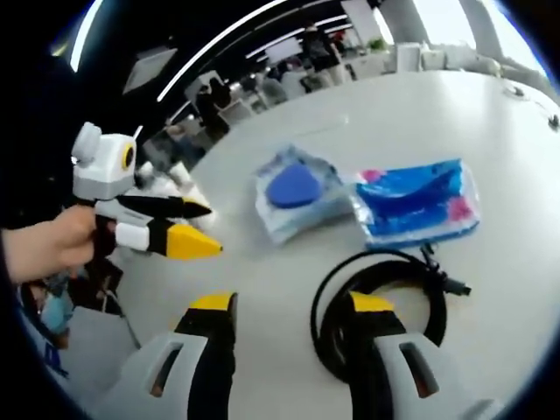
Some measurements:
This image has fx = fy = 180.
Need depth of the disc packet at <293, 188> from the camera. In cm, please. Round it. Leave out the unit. 27
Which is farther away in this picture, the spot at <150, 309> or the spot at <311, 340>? spot at <150, 309>
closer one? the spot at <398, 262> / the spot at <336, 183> spot at <398, 262>
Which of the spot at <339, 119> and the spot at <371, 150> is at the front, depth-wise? spot at <371, 150>
